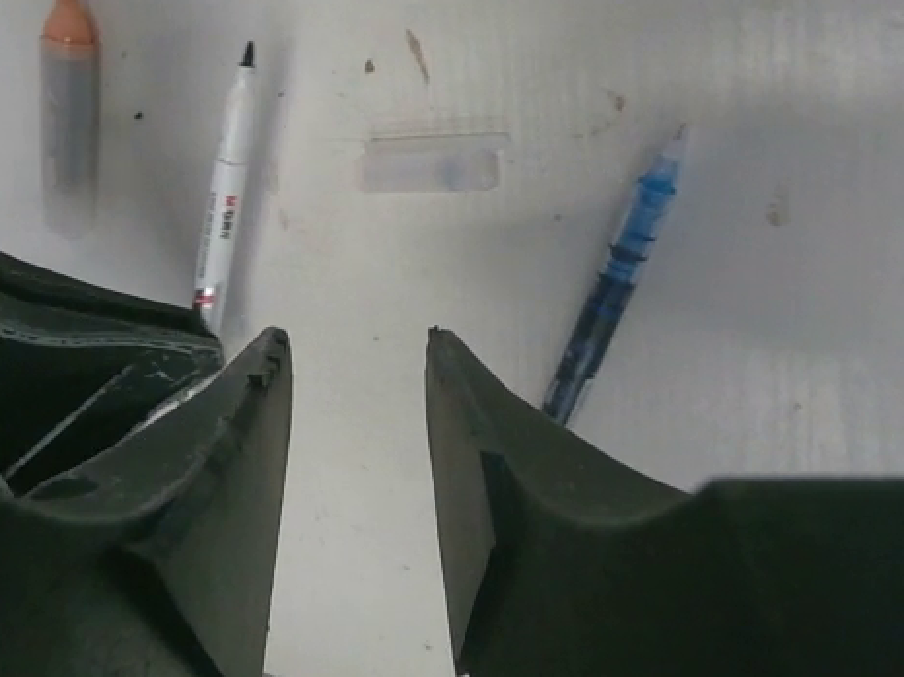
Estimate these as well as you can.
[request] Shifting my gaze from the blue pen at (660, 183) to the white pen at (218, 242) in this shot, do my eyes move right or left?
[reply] Left.
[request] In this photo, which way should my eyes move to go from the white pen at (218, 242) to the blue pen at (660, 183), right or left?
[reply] Right.
